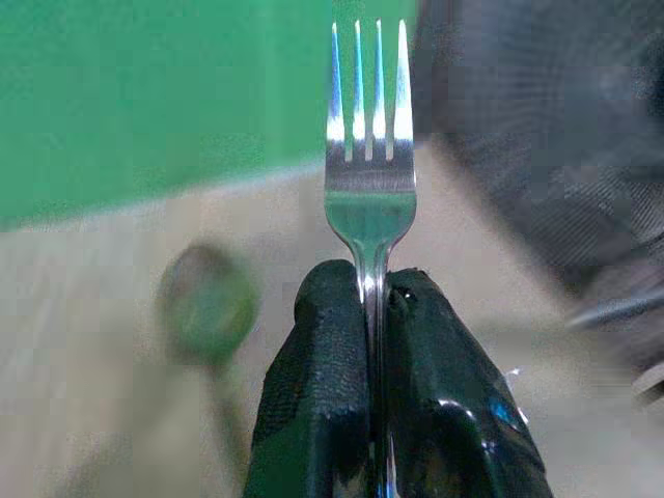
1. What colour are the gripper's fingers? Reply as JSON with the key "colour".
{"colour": "black"}
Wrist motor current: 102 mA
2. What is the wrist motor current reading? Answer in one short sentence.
The wrist motor current is 102 mA.
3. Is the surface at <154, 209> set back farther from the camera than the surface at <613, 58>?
nope
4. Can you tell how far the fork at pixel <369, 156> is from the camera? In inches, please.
4.5 inches
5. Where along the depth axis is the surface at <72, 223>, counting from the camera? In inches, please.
9.7 inches
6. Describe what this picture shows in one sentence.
A black gripper holds a shiny metal fork upright above a pale surface, with a blurry spoon, a green area and a dark mesh-like object in the background.
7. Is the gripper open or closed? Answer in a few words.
Closed on an object.
